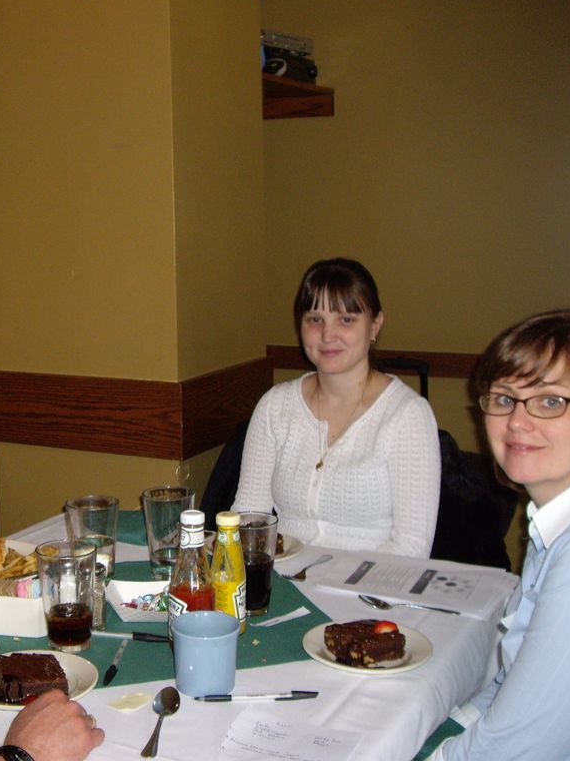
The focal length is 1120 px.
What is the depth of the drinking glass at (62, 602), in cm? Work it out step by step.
Opposite edges: (65, 541), (65, 651)
Real size parallel to the image plane ≈ 16.2 cm
Size in pixels = 651 - 541 = 110 px
Distance = focal length × real size / size in pixels = 1120 × 16.2 / 110 = 164.9 cm
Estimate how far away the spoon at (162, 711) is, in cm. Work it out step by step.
Opposite edges: (173, 687), (141, 756)
Real size parallel to the image plane ≈ 9.4 cm
Size in pixels = √((173 - 141)² + (756 - 687)²) = 76 px
Distance = focal length × real size / size in pixels = 1120 × 9.4 / 76 = 138.5 cm
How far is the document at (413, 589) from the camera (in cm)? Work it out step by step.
Opposite edges: (311, 570), (510, 597)
Real size parallel to the image plane ≈ 33.7 cm
Size in pixels = √((510 - 311)² + (597 - 570)²) = 201 px
Distance = focal length × real size / size in pixels = 1120 × 33.7 / 201 = 187.8 cm
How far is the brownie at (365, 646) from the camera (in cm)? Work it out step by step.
Opposite edges: (324, 643), (406, 643)
Real size parallel to the image plane ≈ 11.4 cm
Size in pixels = 406 - 324 = 82 px
Distance = focal length × real size / size in pixels = 1120 × 11.4 / 82 = 155.7 cm
